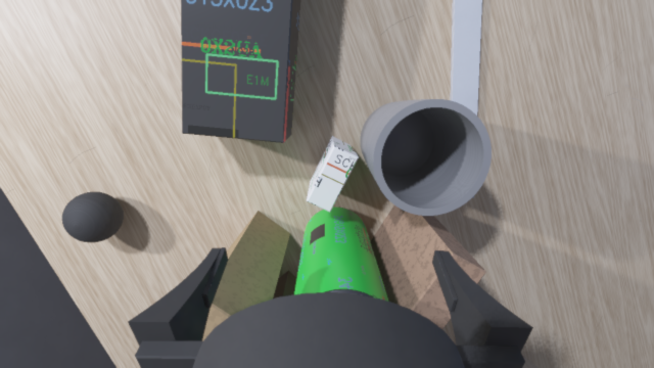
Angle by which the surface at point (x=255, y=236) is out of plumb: 0 deg
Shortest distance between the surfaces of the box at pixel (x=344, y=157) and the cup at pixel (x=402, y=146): 0.2 inches
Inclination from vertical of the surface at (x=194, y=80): 90 deg
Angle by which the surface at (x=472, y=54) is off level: 0 deg
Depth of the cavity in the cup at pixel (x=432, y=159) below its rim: 3.2 inches
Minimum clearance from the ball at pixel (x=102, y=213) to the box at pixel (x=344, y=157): 5.9 inches
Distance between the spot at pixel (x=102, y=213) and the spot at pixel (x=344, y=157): 7.3 inches
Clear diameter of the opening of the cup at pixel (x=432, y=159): 2.2 inches
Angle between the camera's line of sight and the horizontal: 76 deg
